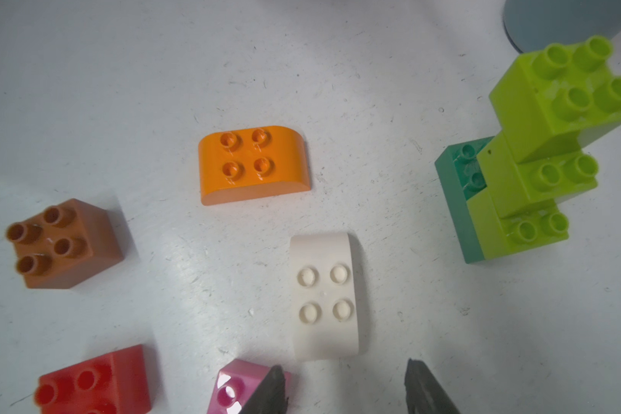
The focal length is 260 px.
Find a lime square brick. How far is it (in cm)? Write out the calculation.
Position in the image: (559, 98)
Edge pixels: (545, 48), (583, 147)
Span in the image = sqrt((583 - 545)^2 + (147 - 48)^2) = 106 px
Physical span ≈ 3.7 cm
Distance from the camera = focal length * physical span / span in the image = 260 * 3.7 / 106 = 9.1 cm
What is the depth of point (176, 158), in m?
0.15
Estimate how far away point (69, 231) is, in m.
0.12
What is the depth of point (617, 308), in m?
0.15
